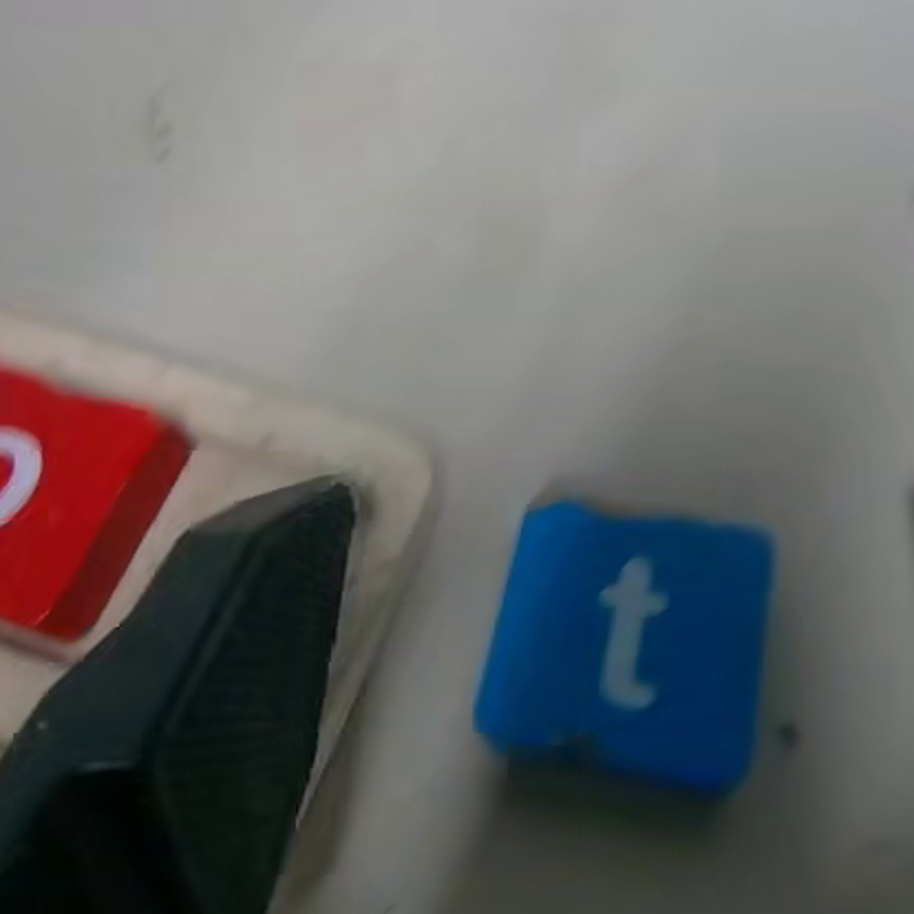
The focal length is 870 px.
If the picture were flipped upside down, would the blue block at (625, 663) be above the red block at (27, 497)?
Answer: yes
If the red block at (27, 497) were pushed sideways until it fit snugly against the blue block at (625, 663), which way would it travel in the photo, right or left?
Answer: right
